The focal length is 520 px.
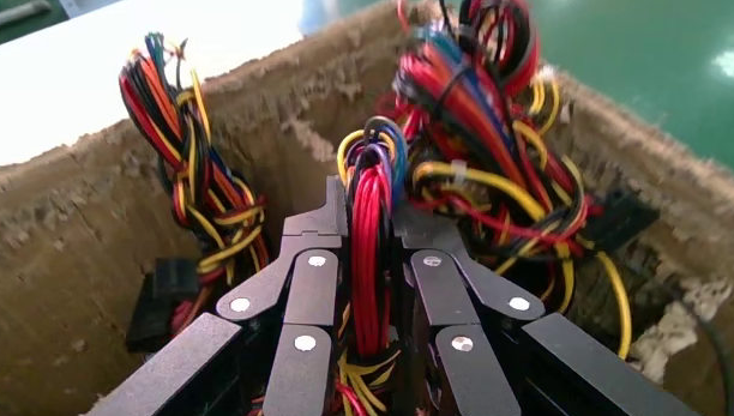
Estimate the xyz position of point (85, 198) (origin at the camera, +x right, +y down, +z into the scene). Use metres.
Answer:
(-0.119, -0.004, 0.213)

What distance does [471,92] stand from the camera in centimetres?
16.0

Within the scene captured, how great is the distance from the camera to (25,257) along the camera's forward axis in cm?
21.1

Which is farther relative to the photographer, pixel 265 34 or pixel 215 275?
pixel 265 34

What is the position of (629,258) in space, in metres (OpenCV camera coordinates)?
(0.095, 0.018, 0.198)

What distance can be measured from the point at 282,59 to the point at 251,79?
0.057ft

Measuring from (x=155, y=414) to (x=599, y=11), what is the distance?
6.465ft

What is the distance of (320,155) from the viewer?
217 mm

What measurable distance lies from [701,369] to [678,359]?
0.012 meters

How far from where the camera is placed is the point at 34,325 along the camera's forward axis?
0.765 feet

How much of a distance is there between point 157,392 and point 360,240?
0.067 meters

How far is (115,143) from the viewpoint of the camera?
209 mm

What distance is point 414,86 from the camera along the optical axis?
167mm

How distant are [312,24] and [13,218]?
5.972 feet

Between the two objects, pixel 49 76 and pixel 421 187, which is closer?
pixel 421 187

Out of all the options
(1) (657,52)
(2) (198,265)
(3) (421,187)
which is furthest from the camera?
(1) (657,52)

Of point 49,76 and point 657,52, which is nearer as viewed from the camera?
point 49,76

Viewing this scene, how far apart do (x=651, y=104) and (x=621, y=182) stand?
58.12 inches

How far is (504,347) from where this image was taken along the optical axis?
10.1 cm

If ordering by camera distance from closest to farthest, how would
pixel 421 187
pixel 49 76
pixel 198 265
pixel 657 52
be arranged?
1. pixel 421 187
2. pixel 198 265
3. pixel 49 76
4. pixel 657 52

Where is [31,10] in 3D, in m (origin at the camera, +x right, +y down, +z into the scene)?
(-1.357, -0.800, 1.981)

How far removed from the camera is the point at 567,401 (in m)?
0.089

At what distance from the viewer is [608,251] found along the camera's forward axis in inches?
7.55
